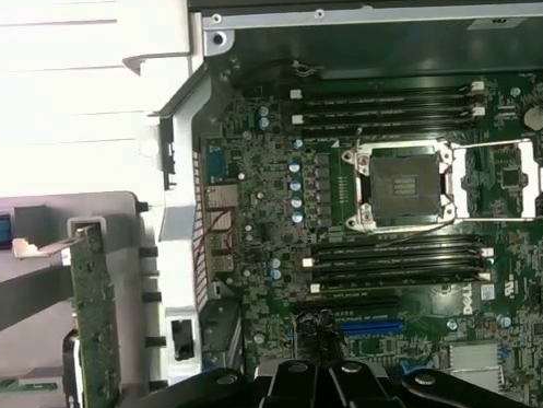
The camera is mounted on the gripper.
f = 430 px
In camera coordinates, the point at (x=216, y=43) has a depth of 21.2 cm.
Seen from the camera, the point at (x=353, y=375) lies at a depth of 10.4 cm.
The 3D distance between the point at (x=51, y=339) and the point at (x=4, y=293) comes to 10.4 cm.
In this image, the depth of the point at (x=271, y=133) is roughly 35.7 cm.
